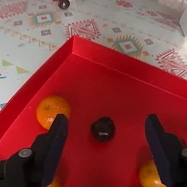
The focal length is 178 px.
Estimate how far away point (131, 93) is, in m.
0.244
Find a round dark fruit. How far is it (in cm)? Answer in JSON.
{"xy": [102, 129], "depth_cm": 17.4}
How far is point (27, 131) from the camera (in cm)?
17.2
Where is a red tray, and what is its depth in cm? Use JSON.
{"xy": [61, 64], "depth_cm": 25.4}
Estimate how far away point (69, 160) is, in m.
0.161
